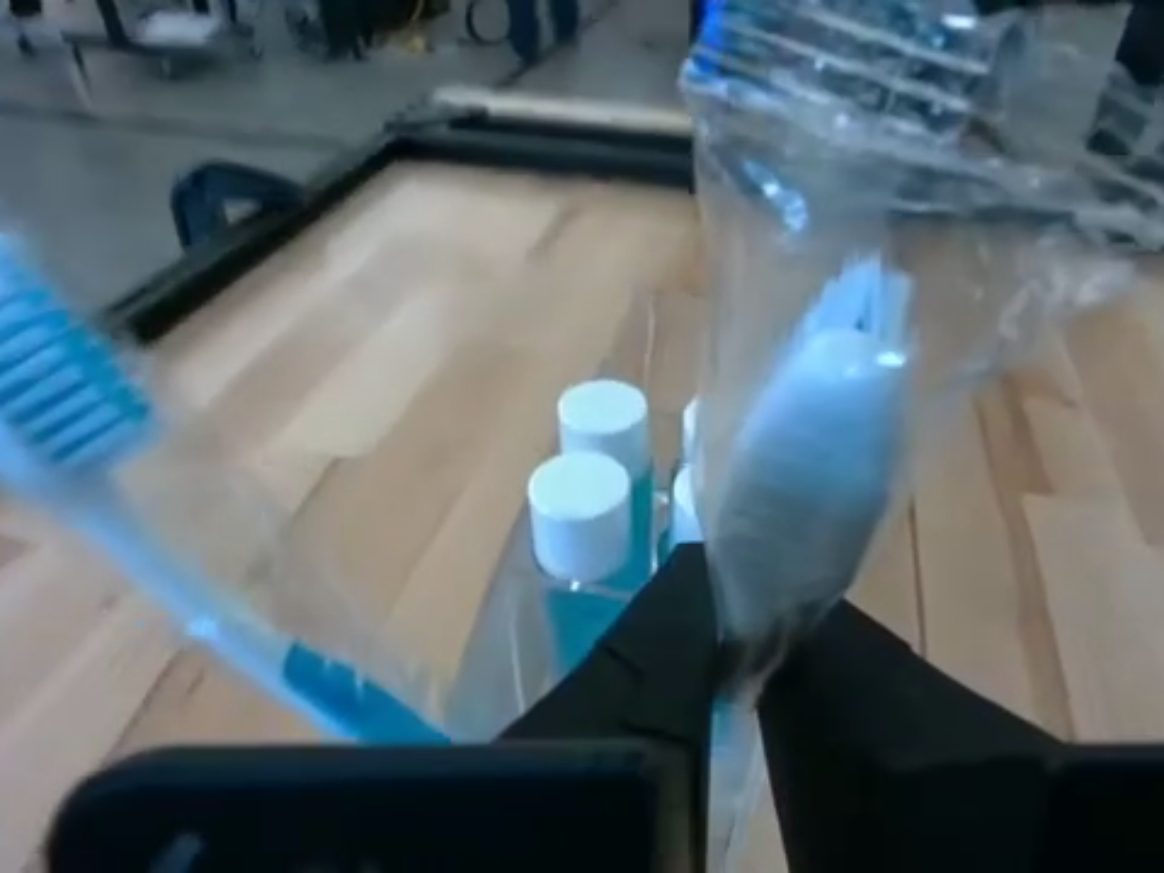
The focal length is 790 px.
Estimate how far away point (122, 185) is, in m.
2.58
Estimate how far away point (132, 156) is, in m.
2.79
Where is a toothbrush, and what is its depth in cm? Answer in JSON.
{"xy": [15, 384], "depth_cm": 8.4}
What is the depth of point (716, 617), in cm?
8.4
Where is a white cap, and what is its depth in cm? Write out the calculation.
Pixel: (578, 488)
Opposite edges: (578, 454), (578, 580)
Size in pixels = 580 − 454 = 126 px
Real size ≈ 2.8 cm
Depth = focal length × real size ÷ size in pixels = 790 × 2.8 ÷ 126 = 17.6 cm
